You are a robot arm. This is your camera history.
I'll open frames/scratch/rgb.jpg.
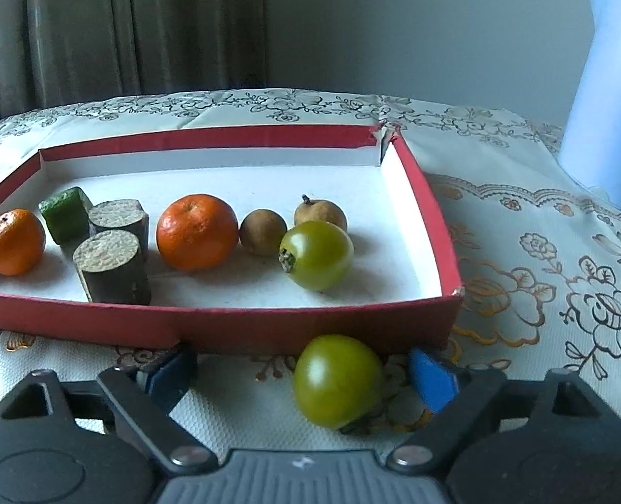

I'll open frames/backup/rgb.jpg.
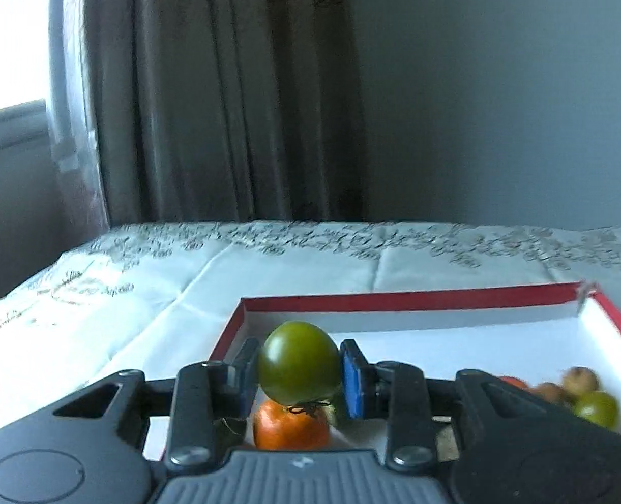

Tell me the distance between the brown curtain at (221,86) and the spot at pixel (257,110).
112 mm
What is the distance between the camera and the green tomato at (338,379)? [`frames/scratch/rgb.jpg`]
122 mm
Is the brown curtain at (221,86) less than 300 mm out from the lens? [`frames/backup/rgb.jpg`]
no
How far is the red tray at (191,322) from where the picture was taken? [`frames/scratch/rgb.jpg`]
140 mm
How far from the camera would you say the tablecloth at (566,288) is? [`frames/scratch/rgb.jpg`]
193 mm
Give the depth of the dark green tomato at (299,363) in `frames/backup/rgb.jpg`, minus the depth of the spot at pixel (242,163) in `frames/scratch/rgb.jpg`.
-166 mm
